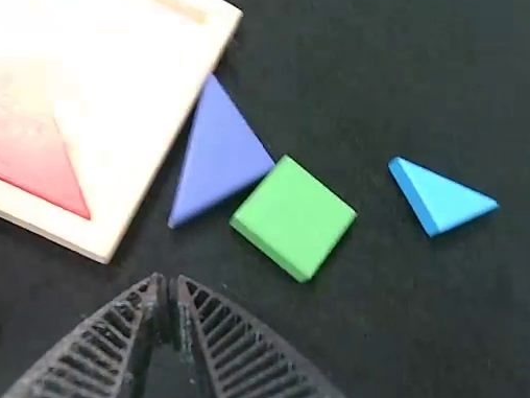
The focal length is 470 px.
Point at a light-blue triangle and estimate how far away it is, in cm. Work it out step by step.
Position in the image: (441, 199)
Edge pixels: (423, 229), (446, 178)
Size in the image = √((446 − 423)² + (229 − 178)²) = 56 px
Physical size ≈ 2.4 cm
Distance = focal length × physical size ÷ size in the image = 470 × 2.4 ÷ 56 = 20.1 cm
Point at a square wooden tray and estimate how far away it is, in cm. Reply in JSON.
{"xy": [161, 109], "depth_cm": 18.4}
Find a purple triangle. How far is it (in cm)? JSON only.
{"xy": [216, 150], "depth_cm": 17.8}
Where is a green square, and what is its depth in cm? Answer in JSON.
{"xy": [294, 216], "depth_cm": 17.5}
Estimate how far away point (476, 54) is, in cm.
23.3
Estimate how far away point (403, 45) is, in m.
0.224
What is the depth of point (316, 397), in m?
0.089
